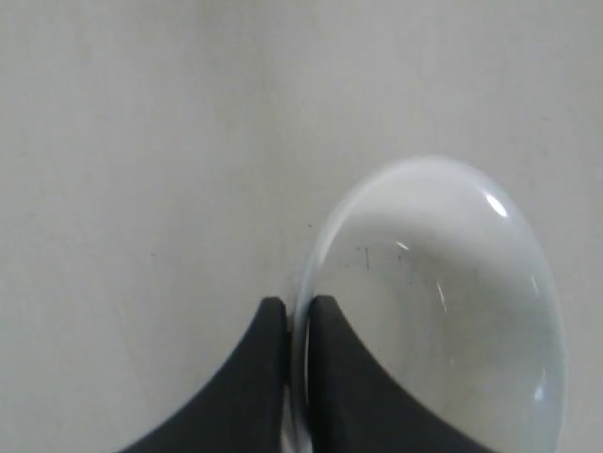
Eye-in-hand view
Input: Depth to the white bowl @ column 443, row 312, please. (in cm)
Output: 17.8 cm
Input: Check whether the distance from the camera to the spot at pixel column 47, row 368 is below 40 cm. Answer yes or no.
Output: yes
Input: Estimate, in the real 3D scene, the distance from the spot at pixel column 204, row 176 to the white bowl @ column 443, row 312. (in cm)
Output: 13.2 cm
